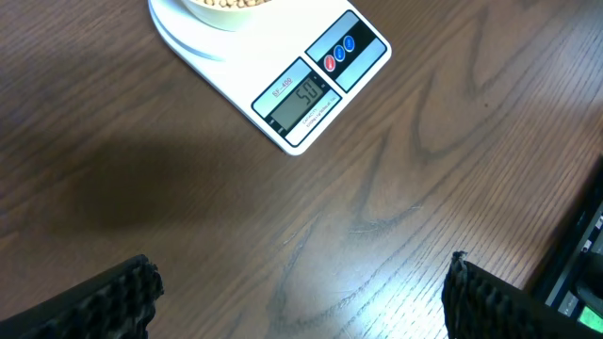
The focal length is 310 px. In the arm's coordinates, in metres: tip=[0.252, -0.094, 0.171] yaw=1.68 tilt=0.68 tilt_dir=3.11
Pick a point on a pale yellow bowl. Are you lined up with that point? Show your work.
Pale yellow bowl: pixel (229, 19)
Where the gripper would land if lowered straight down: (280, 250)
Offset right in the picture ~ -0.046 m
Offset up in the picture ~ 0.175 m
Picture right, in the arm's axes = (cos(yaw), sin(yaw)) = (cos(1.68), sin(1.68)) = (-0.109, 0.994)
Picture up, in the arm's axes = (-sin(yaw), cos(yaw)) = (-0.994, -0.109)
Move = offset right * picture right + offset up * picture up = -0.046 * (-0.109, 0.994) + 0.175 * (-0.994, -0.109) = (-0.169, -0.065) m
Goal = tip + move = (0.252, -0.094) + (-0.169, -0.065) = (0.083, -0.159) m
Distance to move = sqrt((-0.169)**2 + (-0.065)**2) = 0.181 m
Lined up (within 0.02 m)? 0.181 >= 0.02, so no
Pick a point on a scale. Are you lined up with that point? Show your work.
Scale: pixel (289, 67)
Where the gripper would land if lowered straight down: (280, 250)
Offset right in the picture ~ 0.004 m
Offset up in the picture ~ 0.163 m
Picture right, in the arm's axes = (cos(yaw), sin(yaw)) = (cos(1.68), sin(1.68)) = (-0.109, 0.994)
Picture up, in the arm's axes = (-sin(yaw), cos(yaw)) = (-0.994, -0.109)
Move = offset right * picture right + offset up * picture up = 0.004 * (-0.109, 0.994) + 0.163 * (-0.994, -0.109) = (-0.162, -0.014) m
Goal = tip + move = (0.252, -0.094) + (-0.162, -0.014) = (0.090, -0.108) m
Distance to move = sqrt((-0.162)**2 + (-0.014)**2) = 0.163 m
Lined up (within 0.02 m)? 0.163 >= 0.02, so no
